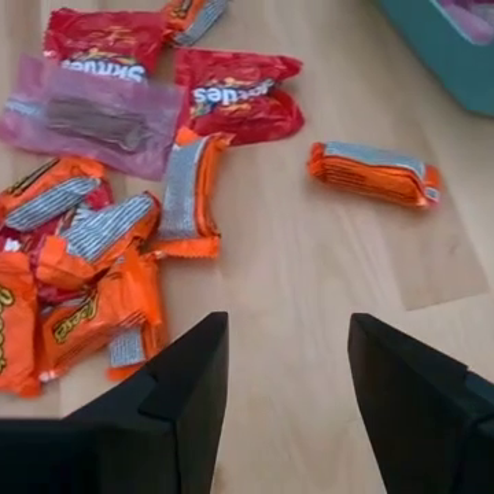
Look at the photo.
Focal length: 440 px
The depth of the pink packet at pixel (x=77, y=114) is 27 centimetres.
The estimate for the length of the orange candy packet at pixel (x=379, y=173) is 8 centimetres.
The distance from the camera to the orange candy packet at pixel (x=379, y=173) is 24 centimetres.
